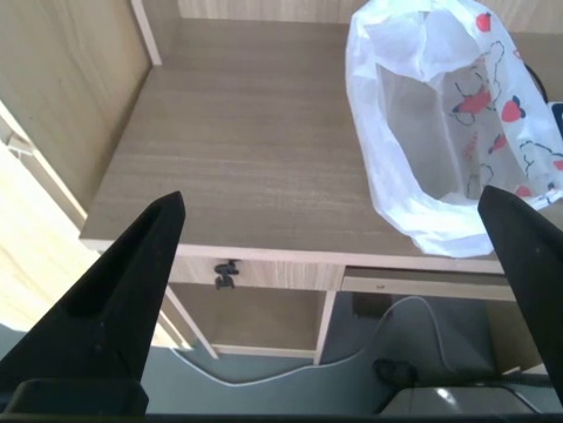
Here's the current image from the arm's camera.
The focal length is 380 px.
* **camera range to the spot at <336, 395>:** 954 mm
* **nearer of the spot at <109, 111> and the spot at <561, 363>:** the spot at <561, 363>
* **nearer of the spot at <46, 172> and the spot at <370, 356>:** the spot at <46, 172>
* **the spot at <347, 384> depth estimate:** 967 mm
* **camera range to the spot at <162, 370>:** 1006 mm
* **est. distance the spot at <162, 370> to the spot at <46, 172>:** 743 mm
* **Euclidean distance the spot at <561, 363> to the spot at <336, 395>:** 971 mm
